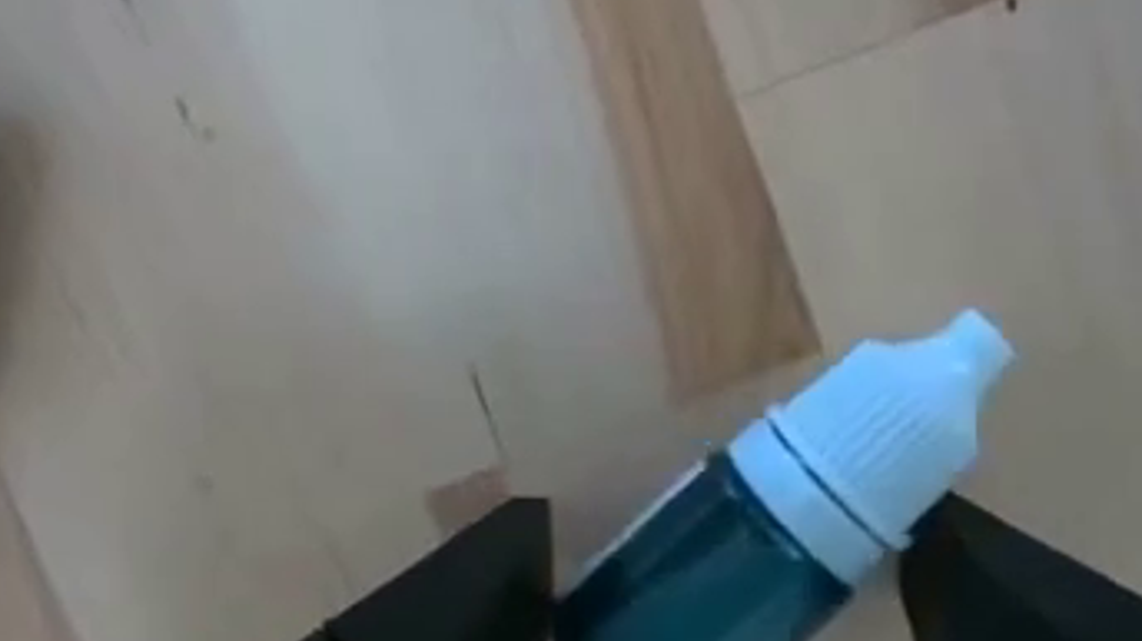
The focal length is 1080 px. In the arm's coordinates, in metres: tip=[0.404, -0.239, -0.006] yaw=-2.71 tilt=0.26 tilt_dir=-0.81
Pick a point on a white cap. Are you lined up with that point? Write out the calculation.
White cap: pixel (854, 453)
Going straight down, the gripper lands at: (736, 550)
Error right in the image ≈ 0.009 m
Error up in the image ≈ 0.013 m
Image right, in the arm's axes = (cos(yaw), sin(yaw)) = (cos(-2.71), sin(-2.71)) = (-0.908, -0.418)
Image up, in the arm's axes = (-sin(yaw), cos(yaw)) = (0.418, -0.908)
Move = error right × image right + error up × image up = 0.009 × (-0.908, -0.418) + 0.013 × (0.418, -0.908) = (-0.003, -0.016) m
New position = tip + move = (0.404, -0.239) + (-0.003, -0.016) = (0.401, -0.255) m
Distance to move = √((-0.003)² + (-0.016)²) = 0.016 m
Lined up (within 0.02 m)? 0.016 < 0.02, so yes
